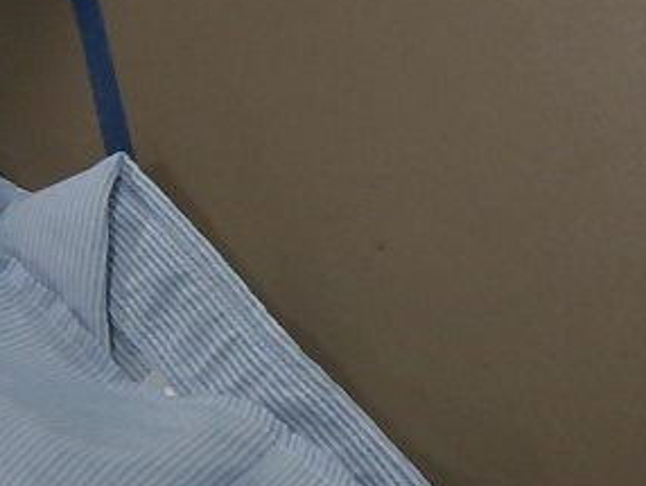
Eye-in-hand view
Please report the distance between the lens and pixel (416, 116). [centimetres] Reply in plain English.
Approximately 33.0 cm.
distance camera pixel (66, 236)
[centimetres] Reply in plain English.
Roughly 35.8 cm.
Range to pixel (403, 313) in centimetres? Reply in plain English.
Pixel (403, 313) sits about 30.8 cm away.
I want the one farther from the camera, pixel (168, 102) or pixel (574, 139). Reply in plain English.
Pixel (168, 102) is the farther one.
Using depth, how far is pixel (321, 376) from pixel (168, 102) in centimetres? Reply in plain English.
12.0 cm or so.
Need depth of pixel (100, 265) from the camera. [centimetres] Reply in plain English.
Around 34.9 cm.
